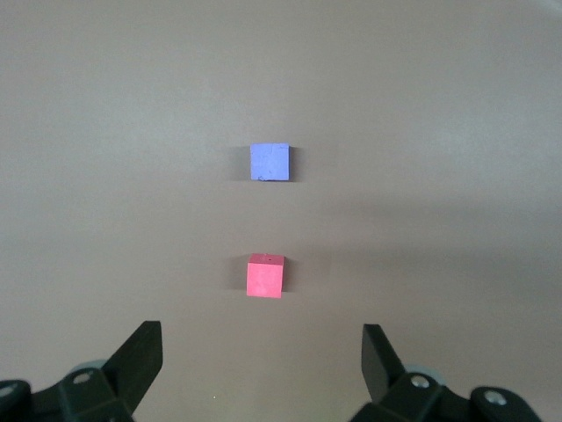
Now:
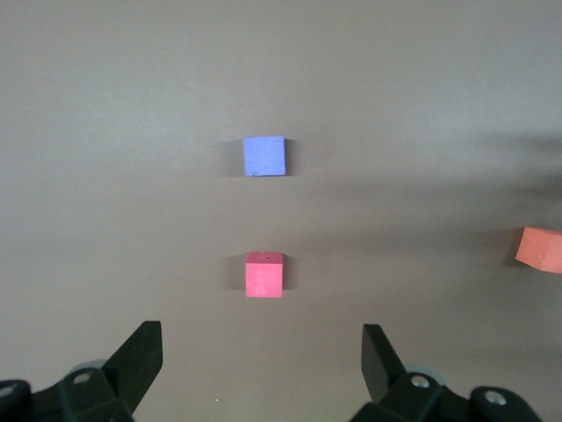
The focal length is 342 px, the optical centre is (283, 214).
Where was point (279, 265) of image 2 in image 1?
[280, 267]
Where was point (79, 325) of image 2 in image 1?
[87, 315]
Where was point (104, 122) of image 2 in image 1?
[123, 125]
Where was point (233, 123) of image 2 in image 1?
[242, 130]
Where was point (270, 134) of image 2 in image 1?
[277, 141]
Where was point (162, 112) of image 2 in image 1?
[176, 117]
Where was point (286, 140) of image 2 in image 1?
[291, 147]
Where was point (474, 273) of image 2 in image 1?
[472, 286]
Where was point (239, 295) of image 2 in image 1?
[239, 295]
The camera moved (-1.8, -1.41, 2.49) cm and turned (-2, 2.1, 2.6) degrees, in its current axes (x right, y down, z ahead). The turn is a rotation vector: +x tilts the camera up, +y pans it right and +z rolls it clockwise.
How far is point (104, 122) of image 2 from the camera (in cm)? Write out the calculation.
In image 1: (123, 125)
Lens distortion: small
Corrected for the turn = (123, 125) rotated by (2, -2.1, -2.6) degrees = (102, 118)
Parallax in y = 118 - 122 = -4 px, too small to triangulate
Estimated depth ≈ 56.4 cm
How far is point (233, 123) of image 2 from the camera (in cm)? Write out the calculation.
In image 1: (242, 130)
Lens distortion: small
Corrected for the turn = (242, 130) rotated by (2, -2.1, -2.6) degrees = (225, 119)
Parallax in x = 225 - 233 = -8 px, too small to triangulate
Estimated depth ≈ 56.7 cm
